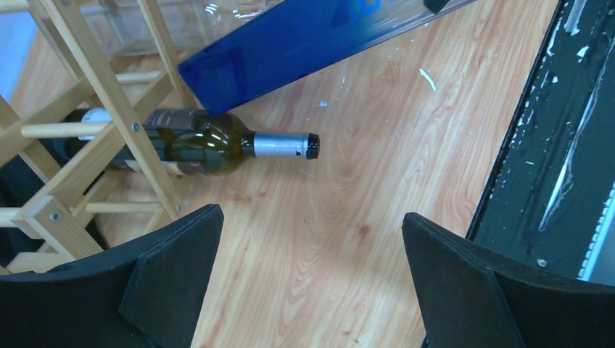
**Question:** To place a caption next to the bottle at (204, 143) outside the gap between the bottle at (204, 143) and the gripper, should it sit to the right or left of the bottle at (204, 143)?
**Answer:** Left

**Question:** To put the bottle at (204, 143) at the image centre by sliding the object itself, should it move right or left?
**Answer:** Right

